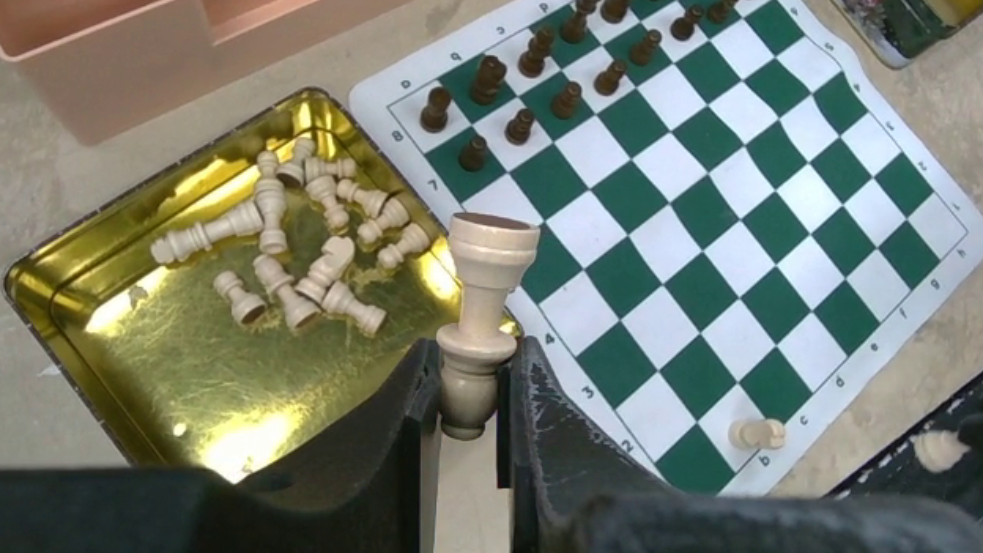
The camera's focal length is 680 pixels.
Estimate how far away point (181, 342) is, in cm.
33.8
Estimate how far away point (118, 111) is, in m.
0.35
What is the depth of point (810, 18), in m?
0.50
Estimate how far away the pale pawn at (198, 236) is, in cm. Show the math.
True size ≈ 5.5 cm
Edge pixels: (151, 254), (259, 214)
Size in pixels = √((259 - 151)² + (254 - 214)²) = 115 px
Depth = focal length · true size / size in pixels = 680 · 5.5 / 115 = 32.5 cm
